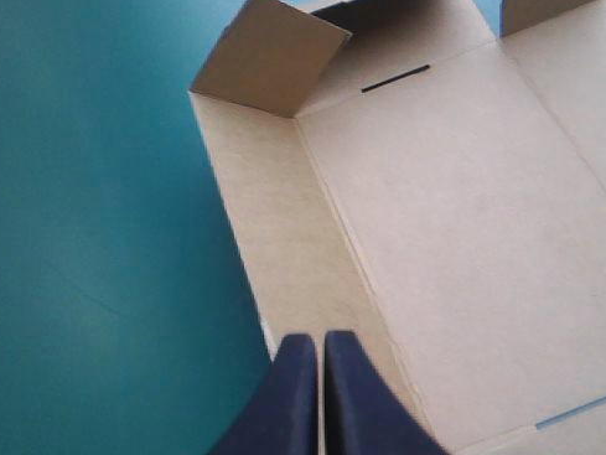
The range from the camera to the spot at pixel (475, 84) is 48.0 centimetres.
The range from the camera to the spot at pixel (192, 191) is 48.7 centimetres.
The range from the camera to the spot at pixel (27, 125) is 55.0 centimetres.
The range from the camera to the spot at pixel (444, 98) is 48.0 centimetres.
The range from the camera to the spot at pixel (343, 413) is 8.6 centimetres.
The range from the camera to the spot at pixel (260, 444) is 7.9 centimetres.
